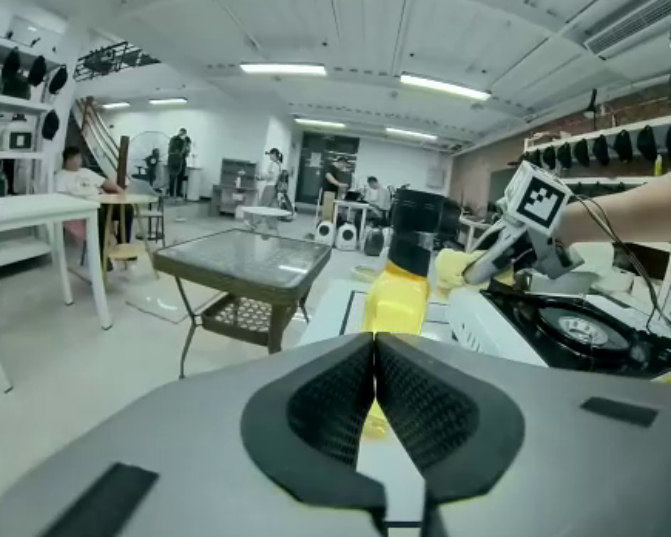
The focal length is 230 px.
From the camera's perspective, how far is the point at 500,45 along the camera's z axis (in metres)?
1.46

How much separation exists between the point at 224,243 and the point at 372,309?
1.13m

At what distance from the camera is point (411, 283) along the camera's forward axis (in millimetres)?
146

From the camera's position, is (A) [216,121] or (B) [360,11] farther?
(A) [216,121]

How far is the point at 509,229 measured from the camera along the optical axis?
0.861ft

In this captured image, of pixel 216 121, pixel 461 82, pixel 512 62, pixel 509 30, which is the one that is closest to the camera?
pixel 509 30

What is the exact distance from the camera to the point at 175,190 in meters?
4.46

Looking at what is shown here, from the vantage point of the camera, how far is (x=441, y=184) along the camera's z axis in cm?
439.7

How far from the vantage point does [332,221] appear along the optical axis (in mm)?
4022

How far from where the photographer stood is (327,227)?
387.2cm

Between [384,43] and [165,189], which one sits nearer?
[384,43]

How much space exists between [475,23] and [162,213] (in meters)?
4.25

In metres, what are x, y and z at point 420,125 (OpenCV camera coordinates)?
(1.760, -3.000, 4.087)

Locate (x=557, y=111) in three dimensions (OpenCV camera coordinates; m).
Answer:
(3.223, -2.156, 1.950)

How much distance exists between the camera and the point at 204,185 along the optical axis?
4.55 m

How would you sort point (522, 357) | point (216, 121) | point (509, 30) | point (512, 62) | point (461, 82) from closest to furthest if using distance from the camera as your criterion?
point (522, 357), point (509, 30), point (512, 62), point (461, 82), point (216, 121)

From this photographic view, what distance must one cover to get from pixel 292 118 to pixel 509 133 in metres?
4.56

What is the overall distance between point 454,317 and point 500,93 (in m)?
4.36

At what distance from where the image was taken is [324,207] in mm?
3955

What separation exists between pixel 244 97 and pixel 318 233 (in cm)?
326.1

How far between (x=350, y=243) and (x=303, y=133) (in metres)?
2.84

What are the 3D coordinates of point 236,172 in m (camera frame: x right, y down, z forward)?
(-2.081, -1.896, 4.402)
